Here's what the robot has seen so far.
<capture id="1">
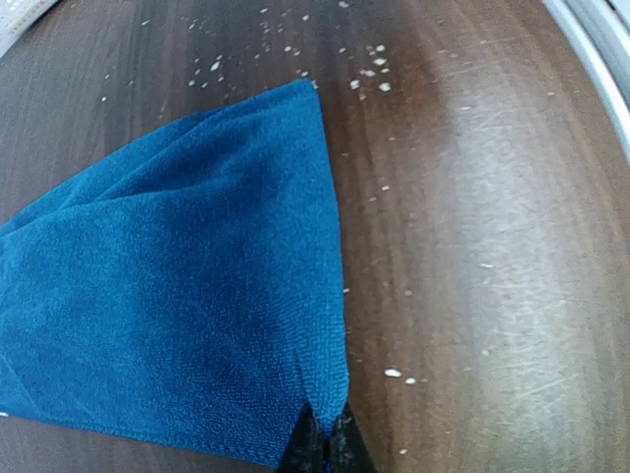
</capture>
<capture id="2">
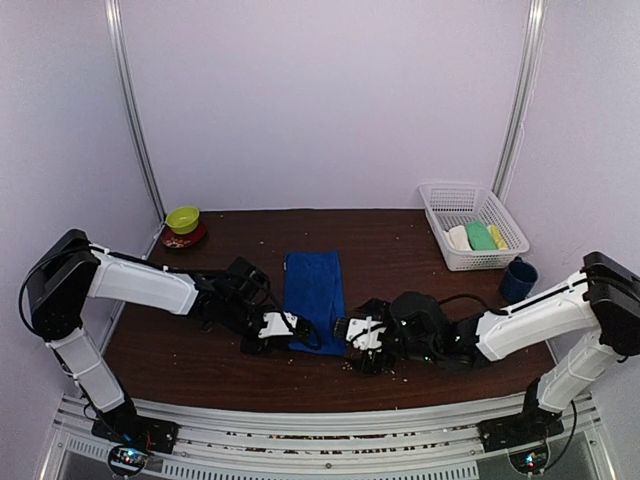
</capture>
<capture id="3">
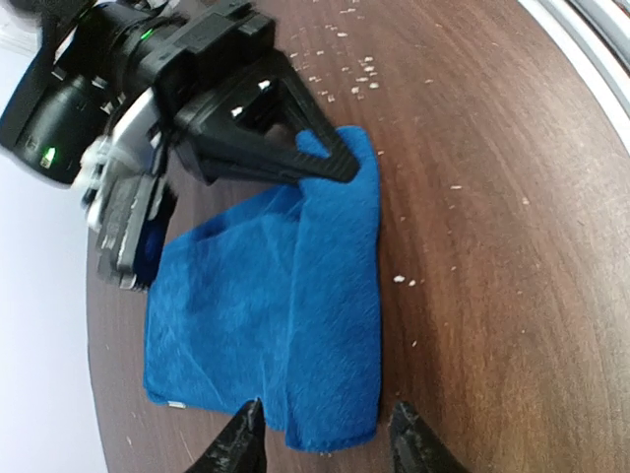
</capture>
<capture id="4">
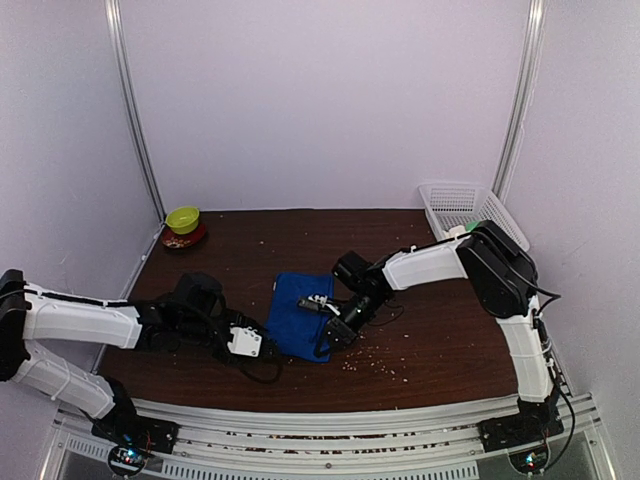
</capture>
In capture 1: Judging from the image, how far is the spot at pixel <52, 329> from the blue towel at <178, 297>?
That's roughly 0.090 m.
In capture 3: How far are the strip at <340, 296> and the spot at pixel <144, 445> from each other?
~0.341 m
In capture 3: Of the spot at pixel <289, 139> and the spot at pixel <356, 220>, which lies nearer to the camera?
The spot at pixel <356, 220>, by the look of it.
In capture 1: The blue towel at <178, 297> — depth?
Depth: 0.128 m.
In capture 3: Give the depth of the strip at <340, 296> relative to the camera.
The strip at <340, 296> sits about 0.144 m away.
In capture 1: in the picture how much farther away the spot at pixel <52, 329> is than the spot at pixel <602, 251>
0.035 m, approximately.
